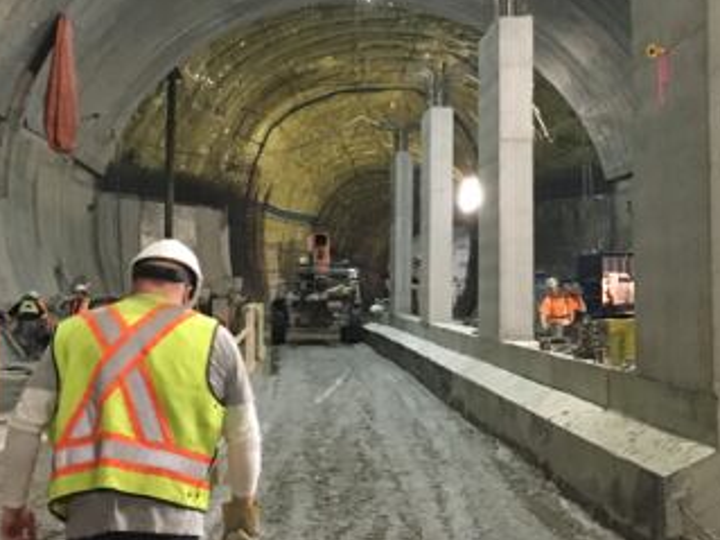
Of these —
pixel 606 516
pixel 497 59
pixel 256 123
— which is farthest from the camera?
pixel 256 123

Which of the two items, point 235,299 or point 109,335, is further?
point 235,299

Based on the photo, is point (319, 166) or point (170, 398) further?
point (319, 166)

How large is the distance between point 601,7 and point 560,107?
7.98 metres

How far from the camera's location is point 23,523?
354 centimetres

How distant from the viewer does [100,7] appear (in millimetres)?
21880

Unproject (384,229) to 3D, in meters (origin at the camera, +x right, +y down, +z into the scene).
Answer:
(1.16, -1.87, 60.67)

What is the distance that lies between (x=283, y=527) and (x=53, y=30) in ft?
47.9

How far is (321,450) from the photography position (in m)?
11.3

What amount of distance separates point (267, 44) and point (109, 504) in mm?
30415

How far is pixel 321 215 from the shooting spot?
52436 millimetres

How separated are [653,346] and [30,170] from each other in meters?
17.1

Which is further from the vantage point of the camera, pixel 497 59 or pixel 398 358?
pixel 398 358

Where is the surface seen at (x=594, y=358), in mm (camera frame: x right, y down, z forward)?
(2921, 1100, 16393)

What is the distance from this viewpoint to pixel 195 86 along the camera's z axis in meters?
31.9

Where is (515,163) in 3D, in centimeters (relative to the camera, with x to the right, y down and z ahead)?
(191, -130, 1612)

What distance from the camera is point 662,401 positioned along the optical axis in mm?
7718

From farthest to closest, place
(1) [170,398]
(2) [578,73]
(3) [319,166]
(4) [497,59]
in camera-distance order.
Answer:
1. (3) [319,166]
2. (2) [578,73]
3. (4) [497,59]
4. (1) [170,398]

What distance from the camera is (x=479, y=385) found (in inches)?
550

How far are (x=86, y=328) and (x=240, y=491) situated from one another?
22.6 inches

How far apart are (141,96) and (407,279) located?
806 cm

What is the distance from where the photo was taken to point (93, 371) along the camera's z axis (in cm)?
346

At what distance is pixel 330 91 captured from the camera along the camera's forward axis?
131 feet
